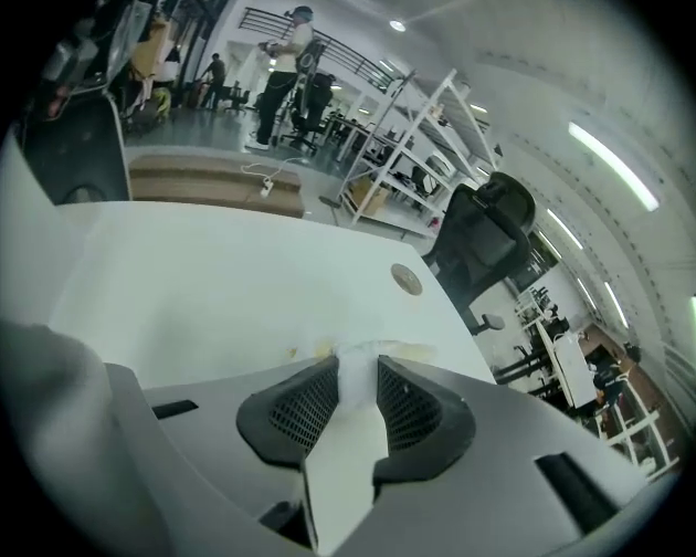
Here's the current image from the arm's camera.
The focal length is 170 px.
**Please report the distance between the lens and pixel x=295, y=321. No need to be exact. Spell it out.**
Twelve centimetres

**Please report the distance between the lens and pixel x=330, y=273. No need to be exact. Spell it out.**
Seventeen centimetres

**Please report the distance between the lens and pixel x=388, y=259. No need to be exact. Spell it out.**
Twenty-four centimetres

